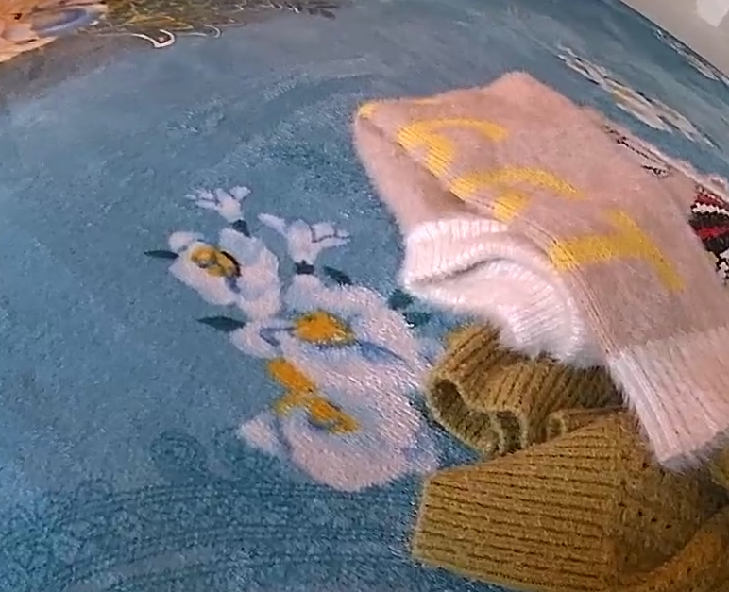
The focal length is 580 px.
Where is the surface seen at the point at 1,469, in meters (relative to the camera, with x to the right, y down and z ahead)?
(-0.137, 0.054, 0.180)

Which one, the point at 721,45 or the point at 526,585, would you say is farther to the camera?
the point at 721,45

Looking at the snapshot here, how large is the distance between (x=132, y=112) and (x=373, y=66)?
8.13 inches

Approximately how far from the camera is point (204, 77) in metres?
0.40

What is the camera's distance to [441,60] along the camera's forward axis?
52.0 centimetres

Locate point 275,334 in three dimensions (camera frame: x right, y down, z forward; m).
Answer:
(-0.039, 0.016, 0.254)

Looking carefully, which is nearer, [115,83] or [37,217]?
[37,217]

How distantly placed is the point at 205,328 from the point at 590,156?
0.714 ft

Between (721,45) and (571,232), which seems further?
(721,45)

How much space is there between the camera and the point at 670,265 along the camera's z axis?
0.796 ft

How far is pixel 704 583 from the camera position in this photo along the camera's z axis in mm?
169

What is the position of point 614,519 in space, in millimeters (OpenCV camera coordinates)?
(88, 76, 181)

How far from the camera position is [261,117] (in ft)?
1.23

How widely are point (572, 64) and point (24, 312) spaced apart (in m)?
0.64

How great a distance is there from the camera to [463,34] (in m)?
0.59

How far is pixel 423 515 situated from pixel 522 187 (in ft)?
0.56

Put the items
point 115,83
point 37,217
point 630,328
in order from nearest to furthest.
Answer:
point 630,328 → point 37,217 → point 115,83

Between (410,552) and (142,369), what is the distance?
12.9cm

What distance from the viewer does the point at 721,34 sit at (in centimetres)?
112.2

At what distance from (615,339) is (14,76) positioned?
1.431 ft

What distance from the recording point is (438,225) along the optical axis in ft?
0.93

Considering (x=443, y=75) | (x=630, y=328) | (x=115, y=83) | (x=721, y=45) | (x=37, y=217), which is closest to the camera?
(x=630, y=328)

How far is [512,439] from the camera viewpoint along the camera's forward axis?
22.4 centimetres
